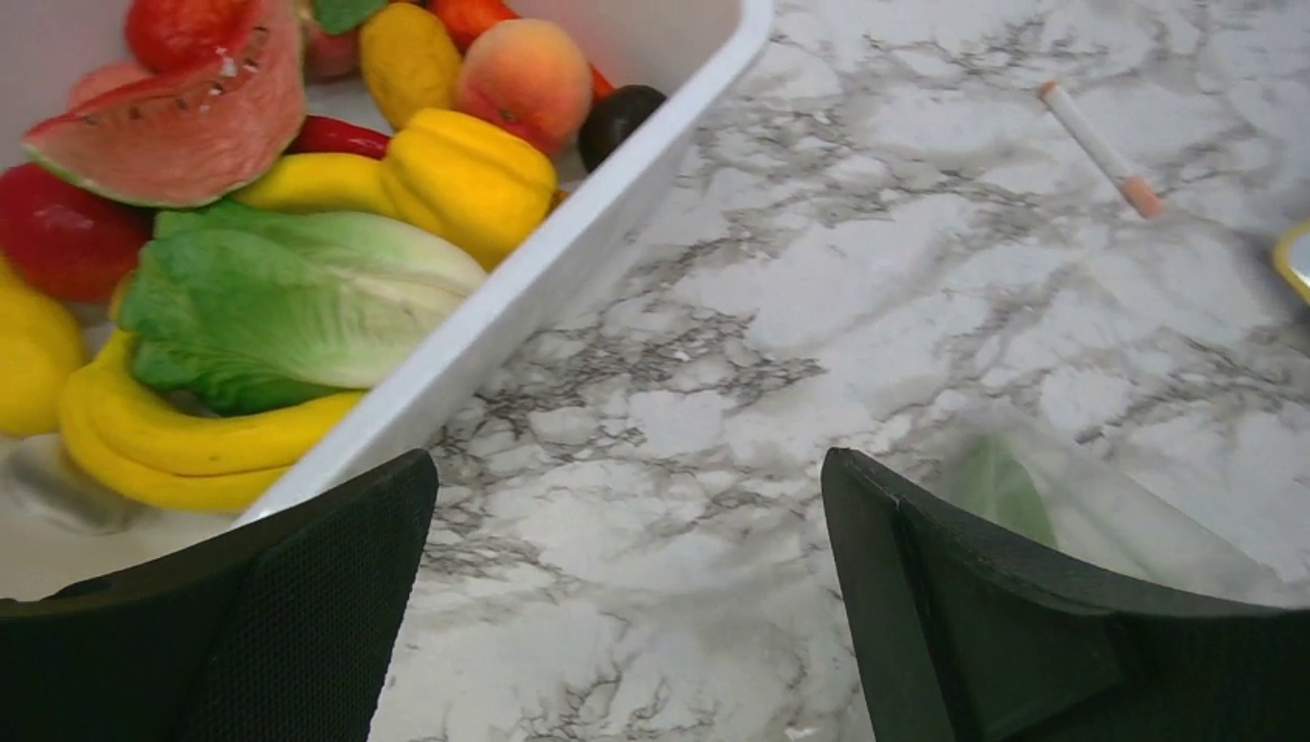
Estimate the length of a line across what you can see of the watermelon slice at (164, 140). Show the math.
Actual size ≈ 12.7 cm
Endpoints: (83, 187), (300, 63)
Size in pixels = √((300 - 83)² + (187 - 63)²) = 250 px
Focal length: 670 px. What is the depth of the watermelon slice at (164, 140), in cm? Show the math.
Distance from the camera = focal length × actual size / size in pixels = 670 × 12.7 / 250 = 34.0 cm
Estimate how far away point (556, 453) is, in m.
0.391
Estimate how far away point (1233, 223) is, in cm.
48.4
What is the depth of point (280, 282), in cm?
29.3
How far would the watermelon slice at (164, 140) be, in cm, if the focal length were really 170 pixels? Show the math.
Distance from the camera = focal length × actual size / size in pixels = 170 × 12.7 / 250 = 8.6 cm
